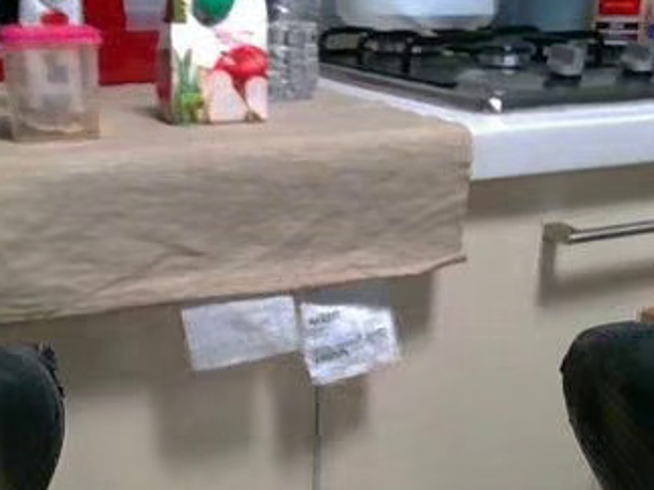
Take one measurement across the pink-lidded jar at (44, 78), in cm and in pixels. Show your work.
Physical size ≈ 5.4 cm
Edges: (4, 80), (97, 77)
Apparent size = √((97 − 4)² + (80 − 77)²) = 93 px
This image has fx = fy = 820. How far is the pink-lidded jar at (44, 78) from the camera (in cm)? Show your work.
Distance = focal length × physical size ÷ apparent size = 820 × 5.4 ÷ 93 = 47.6 cm
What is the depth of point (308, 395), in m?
0.574
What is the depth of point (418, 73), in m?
0.733
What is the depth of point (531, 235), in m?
0.597
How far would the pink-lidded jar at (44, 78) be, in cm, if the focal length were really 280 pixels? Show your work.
Distance = focal length × physical size ÷ apparent size = 280 × 5.4 ÷ 93 = 16.3 cm
